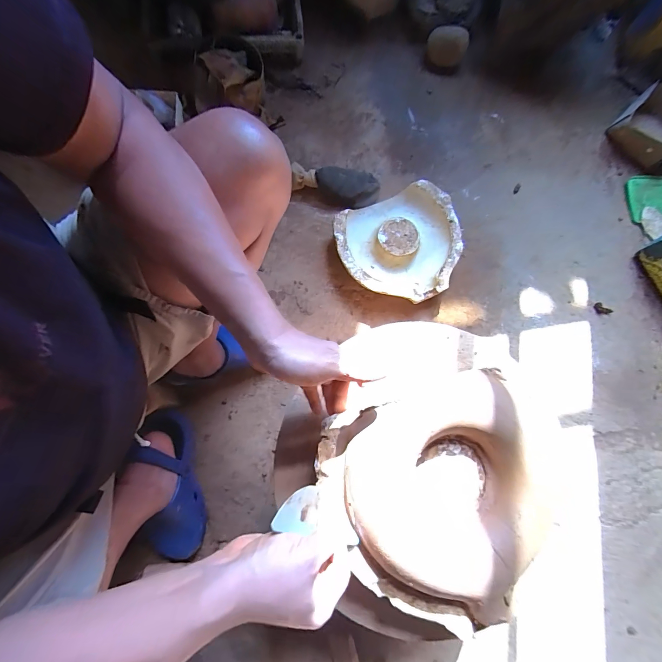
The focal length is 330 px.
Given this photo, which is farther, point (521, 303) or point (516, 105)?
point (516, 105)

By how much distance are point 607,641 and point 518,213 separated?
3.133ft

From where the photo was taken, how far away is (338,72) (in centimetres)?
95.1

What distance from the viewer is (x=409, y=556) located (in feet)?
1.086

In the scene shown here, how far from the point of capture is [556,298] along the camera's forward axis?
2.627 feet

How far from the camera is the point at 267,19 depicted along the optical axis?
2.684 ft

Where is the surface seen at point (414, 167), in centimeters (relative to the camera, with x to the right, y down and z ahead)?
(21.3, -41.8, 83.5)

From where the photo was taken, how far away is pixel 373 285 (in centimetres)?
72.4

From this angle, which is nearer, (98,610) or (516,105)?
(98,610)

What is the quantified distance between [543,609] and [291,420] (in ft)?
2.330

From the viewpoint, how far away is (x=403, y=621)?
1.335 ft

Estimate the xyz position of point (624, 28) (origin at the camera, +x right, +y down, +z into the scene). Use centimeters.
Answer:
(81.9, -84.2, 90.8)

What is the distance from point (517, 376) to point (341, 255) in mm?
428

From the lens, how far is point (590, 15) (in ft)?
2.653

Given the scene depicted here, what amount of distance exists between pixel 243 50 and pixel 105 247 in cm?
72.5

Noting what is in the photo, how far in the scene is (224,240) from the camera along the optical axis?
0.308 meters

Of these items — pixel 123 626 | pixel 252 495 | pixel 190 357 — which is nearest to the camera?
pixel 123 626

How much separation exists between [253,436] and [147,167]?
567 millimetres

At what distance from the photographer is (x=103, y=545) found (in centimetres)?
43.2

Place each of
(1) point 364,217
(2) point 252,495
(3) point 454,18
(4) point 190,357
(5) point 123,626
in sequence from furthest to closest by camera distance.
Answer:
1. (3) point 454,18
2. (1) point 364,217
3. (2) point 252,495
4. (4) point 190,357
5. (5) point 123,626

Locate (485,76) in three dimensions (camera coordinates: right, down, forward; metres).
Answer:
(0.441, -0.726, 0.930)

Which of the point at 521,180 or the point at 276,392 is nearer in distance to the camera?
the point at 276,392

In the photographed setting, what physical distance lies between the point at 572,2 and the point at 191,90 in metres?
0.974
